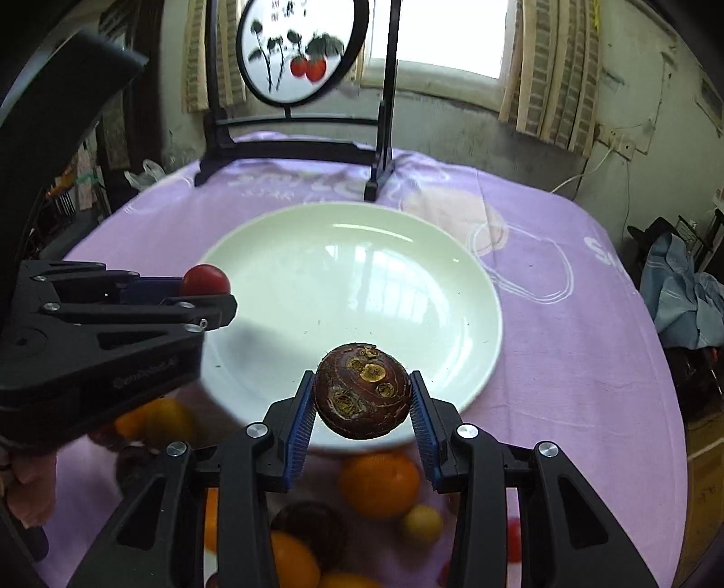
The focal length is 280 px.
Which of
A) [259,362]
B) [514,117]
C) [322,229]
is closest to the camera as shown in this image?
[259,362]

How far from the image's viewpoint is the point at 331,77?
28.9 cm

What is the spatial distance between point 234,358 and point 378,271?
0.151 meters

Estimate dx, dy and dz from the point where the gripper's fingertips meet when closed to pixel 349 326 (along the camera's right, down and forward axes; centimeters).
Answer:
(-1.2, -2.2, 8.8)

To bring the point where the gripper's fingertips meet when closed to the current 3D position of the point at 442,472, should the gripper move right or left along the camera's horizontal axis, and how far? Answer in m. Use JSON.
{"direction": "right", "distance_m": 0.019}

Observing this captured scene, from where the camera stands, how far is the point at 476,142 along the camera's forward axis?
824 millimetres

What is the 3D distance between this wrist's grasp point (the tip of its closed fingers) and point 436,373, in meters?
0.081

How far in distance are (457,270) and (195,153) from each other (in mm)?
1499

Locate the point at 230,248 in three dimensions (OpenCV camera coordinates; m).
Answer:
(-0.127, -0.056, 0.241)

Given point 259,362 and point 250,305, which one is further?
point 250,305

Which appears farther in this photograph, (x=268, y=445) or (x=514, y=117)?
(x=514, y=117)

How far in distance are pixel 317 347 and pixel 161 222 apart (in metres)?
0.334

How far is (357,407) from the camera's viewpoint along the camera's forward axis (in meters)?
0.097

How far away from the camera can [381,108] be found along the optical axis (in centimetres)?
32.2

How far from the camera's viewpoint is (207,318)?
0.112m

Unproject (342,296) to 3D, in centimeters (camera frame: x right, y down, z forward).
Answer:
(-1.8, -1.0, 24.0)

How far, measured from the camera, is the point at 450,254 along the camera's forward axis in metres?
0.260

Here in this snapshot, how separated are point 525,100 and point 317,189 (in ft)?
2.179

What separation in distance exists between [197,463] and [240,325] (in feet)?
0.523

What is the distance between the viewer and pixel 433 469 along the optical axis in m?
0.067

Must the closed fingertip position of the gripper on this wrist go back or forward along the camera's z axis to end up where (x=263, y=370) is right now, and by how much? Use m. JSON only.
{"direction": "forward", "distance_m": 0.055}

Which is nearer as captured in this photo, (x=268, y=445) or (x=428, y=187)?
(x=268, y=445)

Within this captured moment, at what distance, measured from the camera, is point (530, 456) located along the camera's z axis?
63 mm

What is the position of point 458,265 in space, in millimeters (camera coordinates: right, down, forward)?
(89, -40, 251)

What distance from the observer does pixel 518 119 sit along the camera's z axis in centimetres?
56.7

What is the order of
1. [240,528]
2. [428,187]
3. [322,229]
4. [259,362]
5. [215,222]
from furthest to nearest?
1. [428,187]
2. [215,222]
3. [322,229]
4. [259,362]
5. [240,528]

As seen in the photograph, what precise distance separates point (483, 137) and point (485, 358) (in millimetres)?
965
